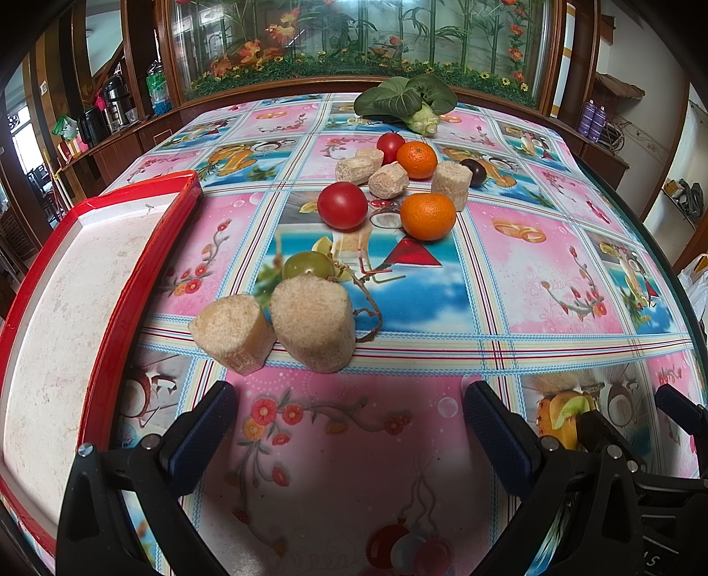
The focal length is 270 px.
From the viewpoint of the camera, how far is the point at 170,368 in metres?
0.115

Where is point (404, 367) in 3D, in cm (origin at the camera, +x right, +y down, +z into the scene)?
(2.5, 2.8, 11.9)

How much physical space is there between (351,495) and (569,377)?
0.128m

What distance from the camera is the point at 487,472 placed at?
3.47 inches

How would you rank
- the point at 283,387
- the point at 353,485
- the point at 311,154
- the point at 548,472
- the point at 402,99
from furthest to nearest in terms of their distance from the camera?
the point at 402,99 → the point at 311,154 → the point at 283,387 → the point at 353,485 → the point at 548,472

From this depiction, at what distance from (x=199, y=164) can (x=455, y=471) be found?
14.63 inches

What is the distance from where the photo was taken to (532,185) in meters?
0.238

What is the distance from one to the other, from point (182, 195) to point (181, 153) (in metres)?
0.234

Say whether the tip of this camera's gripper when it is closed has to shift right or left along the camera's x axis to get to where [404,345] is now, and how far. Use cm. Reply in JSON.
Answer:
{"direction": "right", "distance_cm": 2.6}

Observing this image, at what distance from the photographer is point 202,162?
0.872 feet

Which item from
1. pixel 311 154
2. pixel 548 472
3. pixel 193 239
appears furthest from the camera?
pixel 311 154

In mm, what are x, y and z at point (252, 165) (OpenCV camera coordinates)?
(-100, -144, 243)

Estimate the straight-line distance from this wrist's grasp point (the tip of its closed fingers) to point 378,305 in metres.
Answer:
0.039

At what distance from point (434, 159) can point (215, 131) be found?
1.191 ft

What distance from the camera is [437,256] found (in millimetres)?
160

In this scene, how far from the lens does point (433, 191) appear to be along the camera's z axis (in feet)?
0.598

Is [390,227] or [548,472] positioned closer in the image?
[548,472]

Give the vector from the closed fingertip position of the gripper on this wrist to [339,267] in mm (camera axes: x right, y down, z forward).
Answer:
(-6, -56, 24)

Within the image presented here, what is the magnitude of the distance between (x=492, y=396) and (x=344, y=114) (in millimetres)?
426

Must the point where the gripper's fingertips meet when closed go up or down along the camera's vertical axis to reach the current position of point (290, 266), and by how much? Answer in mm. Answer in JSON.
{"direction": "up", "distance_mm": 53}

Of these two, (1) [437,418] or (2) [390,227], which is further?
(2) [390,227]

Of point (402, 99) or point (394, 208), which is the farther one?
point (402, 99)

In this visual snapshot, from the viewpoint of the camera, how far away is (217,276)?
0.153 metres

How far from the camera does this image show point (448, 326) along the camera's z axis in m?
0.131

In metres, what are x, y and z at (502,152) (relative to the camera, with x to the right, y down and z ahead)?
(0.214, -0.213, 0.293)

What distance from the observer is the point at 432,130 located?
0.282 m

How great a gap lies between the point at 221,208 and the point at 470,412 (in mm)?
222
